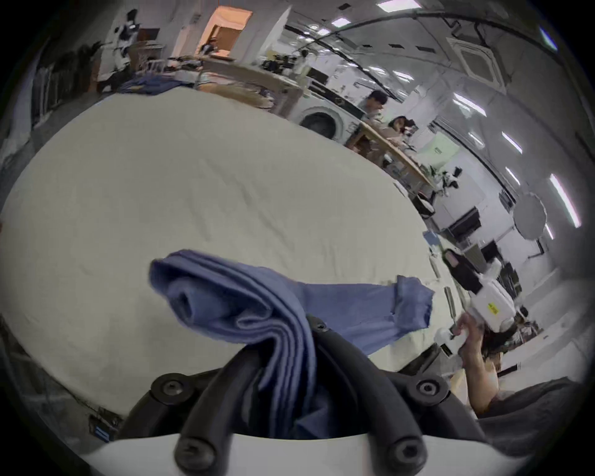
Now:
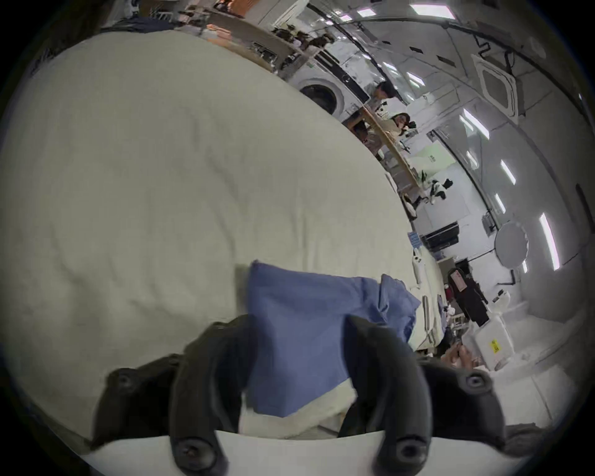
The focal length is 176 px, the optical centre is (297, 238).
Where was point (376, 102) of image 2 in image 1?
[372, 111]
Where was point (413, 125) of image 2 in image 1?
[411, 123]
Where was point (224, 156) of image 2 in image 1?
[269, 214]
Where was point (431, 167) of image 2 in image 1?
[438, 159]
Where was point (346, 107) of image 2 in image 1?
[346, 127]
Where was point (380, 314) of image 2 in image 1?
[395, 308]
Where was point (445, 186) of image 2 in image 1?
[455, 175]
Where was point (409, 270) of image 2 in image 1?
[426, 266]
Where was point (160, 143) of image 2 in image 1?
[226, 212]
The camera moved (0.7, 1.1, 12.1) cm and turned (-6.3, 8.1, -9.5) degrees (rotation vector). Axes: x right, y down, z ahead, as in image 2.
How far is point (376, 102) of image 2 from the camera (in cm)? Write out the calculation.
In image 1: (372, 111)
Lens distortion: too large to triangulate
Estimated depth ≈ 165.5 cm
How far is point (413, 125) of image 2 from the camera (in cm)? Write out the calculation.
In image 1: (411, 123)
Lens distortion: too large to triangulate
Estimated depth ≈ 310.5 cm
